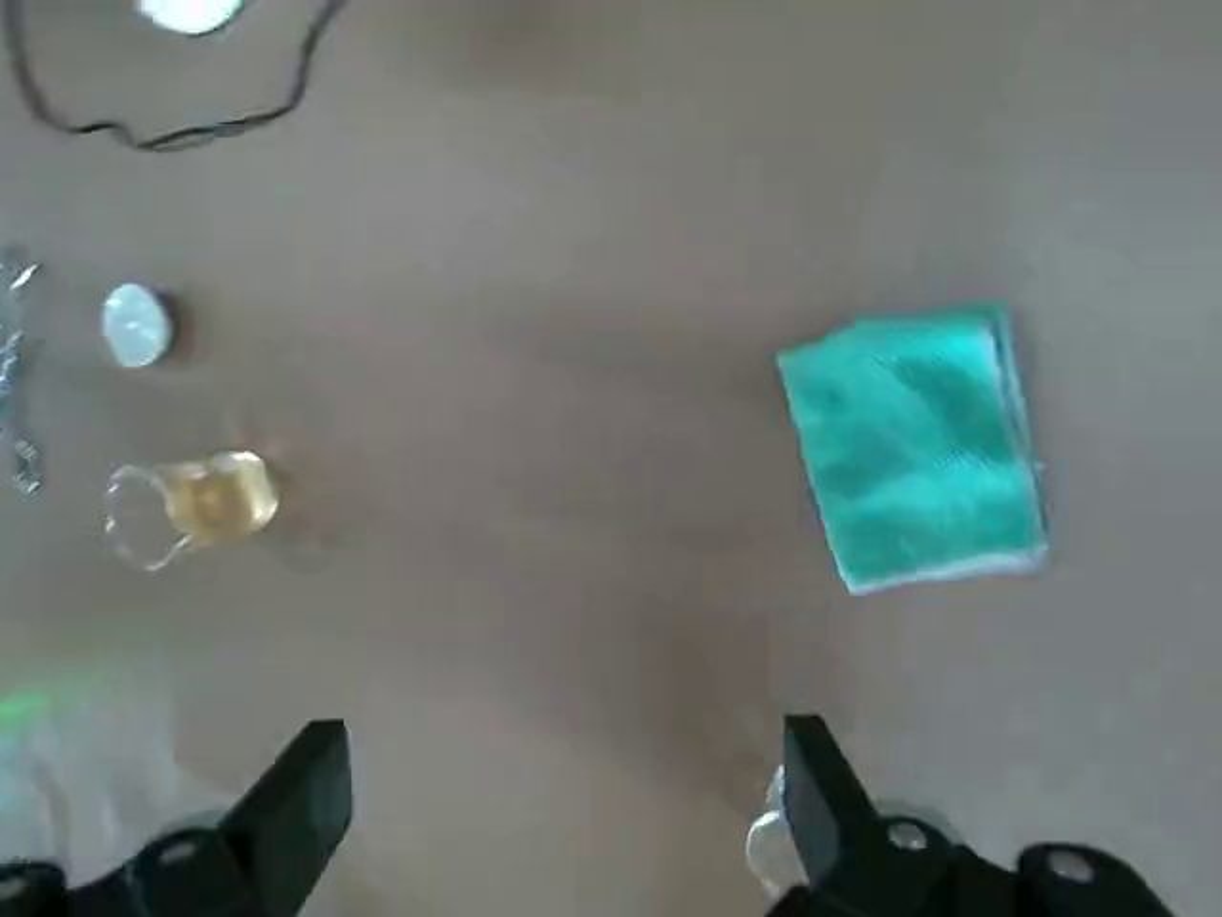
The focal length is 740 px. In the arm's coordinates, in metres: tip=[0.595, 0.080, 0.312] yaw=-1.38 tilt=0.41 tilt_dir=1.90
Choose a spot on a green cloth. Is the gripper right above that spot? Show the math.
Green cloth: pixel (905, 405)
Where the gripper would land: (804, 473)
Error right in the picture ≈ 0.054 m
Error up in the picture ≈ 0.042 m
Picture right, in the arm's axes = (cos(yaw), sin(yaw)) = (cos(-1.38), sin(-1.38)) = (0.190, -0.982)
Picture up, in the arm's axes = (-sin(yaw), cos(yaw)) = (0.982, 0.190)
Move = error right × picture right + error up × picture up = 0.054 × (0.190, -0.982) + 0.042 × (0.982, 0.190) = (0.052, -0.045) m
New position = tip + move = (0.595, 0.080) + (0.052, -0.045) = (0.647, 0.035) m
Length of the move = √(0.052² + (-0.045)²) = 0.069 m
Lined up (within 0.02 m)? 0.069 ≥ 0.02, so no
